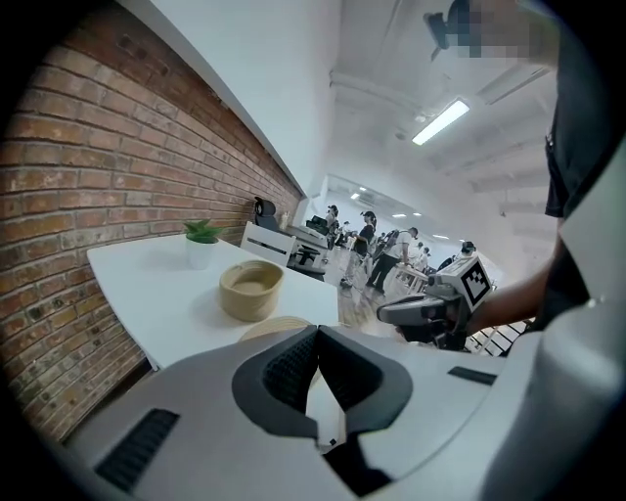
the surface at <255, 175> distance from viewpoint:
45.2 in
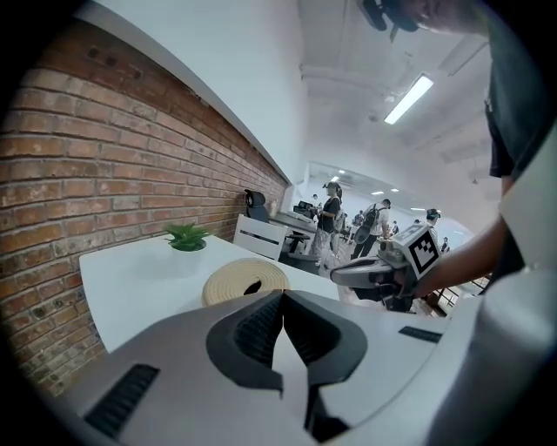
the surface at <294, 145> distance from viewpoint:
81.4 in
